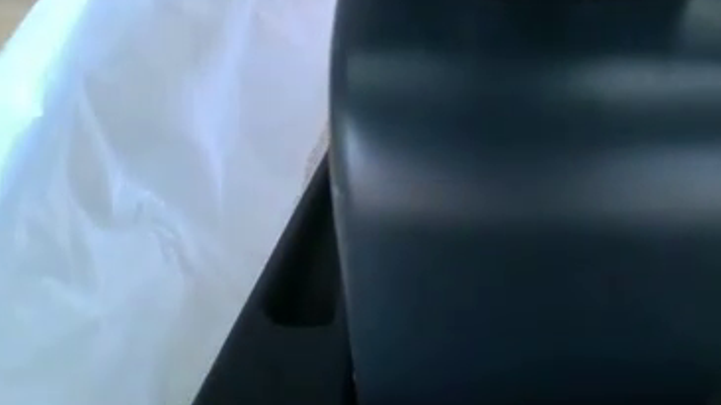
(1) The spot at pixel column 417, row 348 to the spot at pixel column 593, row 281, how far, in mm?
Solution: 18 mm
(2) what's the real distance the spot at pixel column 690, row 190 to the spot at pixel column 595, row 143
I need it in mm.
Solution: 8 mm
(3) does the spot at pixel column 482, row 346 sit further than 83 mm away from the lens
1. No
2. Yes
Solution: 1
